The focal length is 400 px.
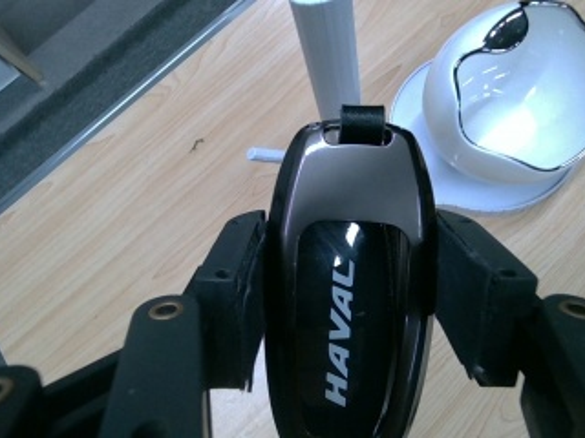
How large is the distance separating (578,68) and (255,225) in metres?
0.335

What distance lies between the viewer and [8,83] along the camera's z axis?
1243mm

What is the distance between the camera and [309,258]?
0.307ft

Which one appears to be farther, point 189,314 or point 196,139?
point 196,139

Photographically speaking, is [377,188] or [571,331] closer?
[571,331]

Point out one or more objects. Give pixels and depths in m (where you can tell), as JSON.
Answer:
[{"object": "black-and-silver HAVAL car key fob", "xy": [346, 274], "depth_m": 0.093}, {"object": "post", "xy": [328, 55]}]

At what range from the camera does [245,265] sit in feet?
0.271

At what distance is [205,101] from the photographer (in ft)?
1.424

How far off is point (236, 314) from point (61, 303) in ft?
1.285

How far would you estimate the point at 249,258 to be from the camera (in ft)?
0.284

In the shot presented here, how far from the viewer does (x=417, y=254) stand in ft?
0.301

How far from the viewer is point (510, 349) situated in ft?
0.241

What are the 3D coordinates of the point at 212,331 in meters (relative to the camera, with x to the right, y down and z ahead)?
(-0.015, 0.021, 0.075)

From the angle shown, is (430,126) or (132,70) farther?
(132,70)

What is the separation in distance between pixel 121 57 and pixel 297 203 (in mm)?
1362

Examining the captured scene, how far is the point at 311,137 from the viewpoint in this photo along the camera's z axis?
0.097m

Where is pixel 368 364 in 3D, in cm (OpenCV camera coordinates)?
(1.8, 3.5, 9.4)

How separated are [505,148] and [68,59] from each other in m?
1.373
